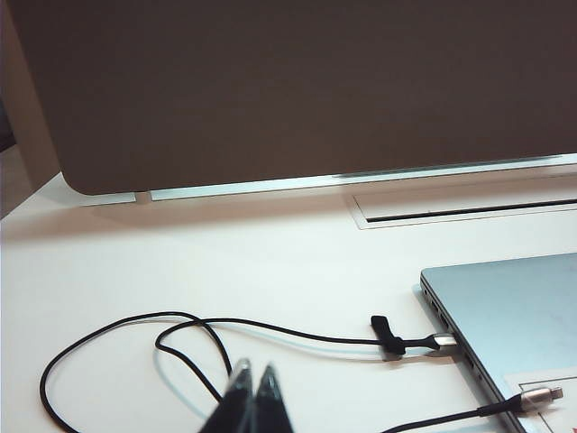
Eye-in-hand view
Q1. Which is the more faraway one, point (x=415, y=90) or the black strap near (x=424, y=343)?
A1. point (x=415, y=90)

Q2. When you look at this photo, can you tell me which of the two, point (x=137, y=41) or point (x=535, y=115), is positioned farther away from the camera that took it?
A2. point (x=535, y=115)

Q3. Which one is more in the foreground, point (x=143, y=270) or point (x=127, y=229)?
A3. point (x=143, y=270)

